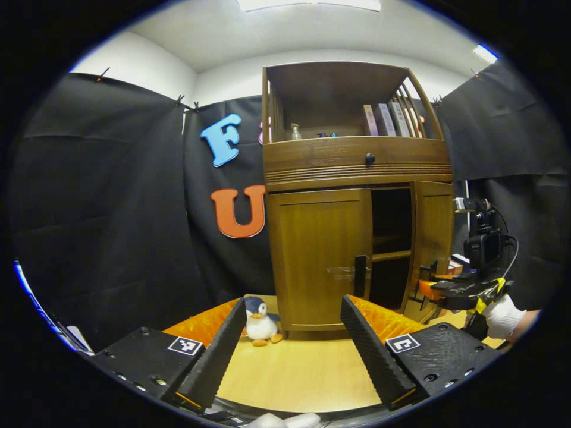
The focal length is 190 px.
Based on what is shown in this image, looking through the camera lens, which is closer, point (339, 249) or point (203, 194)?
point (339, 249)

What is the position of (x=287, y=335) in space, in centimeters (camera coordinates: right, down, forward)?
(0.0, 48.7, 54.5)

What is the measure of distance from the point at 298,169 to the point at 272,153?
0.087 metres

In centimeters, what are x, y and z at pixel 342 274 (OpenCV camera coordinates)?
(14.9, 18.1, 45.8)

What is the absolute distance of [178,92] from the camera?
116.1 centimetres

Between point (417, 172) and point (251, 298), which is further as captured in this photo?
point (251, 298)

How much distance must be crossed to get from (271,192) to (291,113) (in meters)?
0.576

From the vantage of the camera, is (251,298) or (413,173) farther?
(251,298)

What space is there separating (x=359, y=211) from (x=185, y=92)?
1.909m

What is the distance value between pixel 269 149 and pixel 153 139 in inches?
27.78

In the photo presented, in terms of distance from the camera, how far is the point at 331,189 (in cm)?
44.9

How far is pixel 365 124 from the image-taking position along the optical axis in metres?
0.658

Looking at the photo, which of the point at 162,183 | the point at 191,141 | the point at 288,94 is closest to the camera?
the point at 288,94

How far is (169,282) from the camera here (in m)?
0.740

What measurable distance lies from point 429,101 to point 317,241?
629mm

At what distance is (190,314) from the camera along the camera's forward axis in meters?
0.792

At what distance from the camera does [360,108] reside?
0.733 metres

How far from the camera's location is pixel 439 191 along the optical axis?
36.8cm

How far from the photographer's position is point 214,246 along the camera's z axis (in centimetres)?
97.5

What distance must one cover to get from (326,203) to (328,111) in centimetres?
61.0

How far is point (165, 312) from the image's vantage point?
65.4cm

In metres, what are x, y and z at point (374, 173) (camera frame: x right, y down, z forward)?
(0.219, -0.116, 0.426)

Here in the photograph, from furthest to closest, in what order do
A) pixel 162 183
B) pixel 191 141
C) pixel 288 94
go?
pixel 191 141 > pixel 162 183 > pixel 288 94
